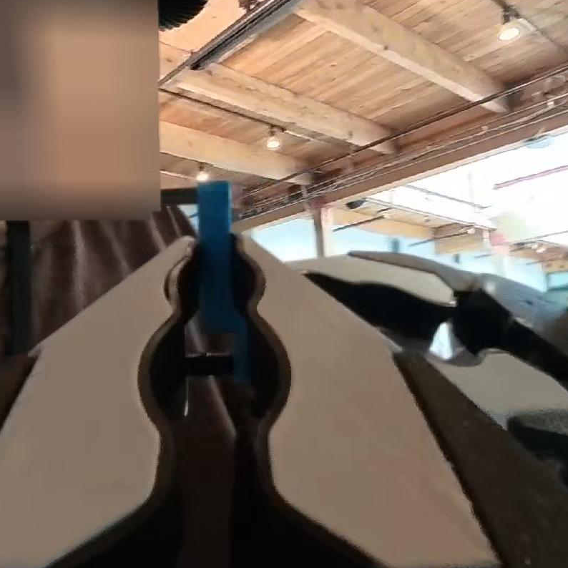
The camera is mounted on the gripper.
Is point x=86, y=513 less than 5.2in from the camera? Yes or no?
yes
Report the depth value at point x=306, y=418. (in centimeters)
8.3
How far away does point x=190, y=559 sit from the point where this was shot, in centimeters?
31.5
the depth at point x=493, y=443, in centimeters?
8.2
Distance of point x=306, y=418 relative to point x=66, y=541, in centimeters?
3.6
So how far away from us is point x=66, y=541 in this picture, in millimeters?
63
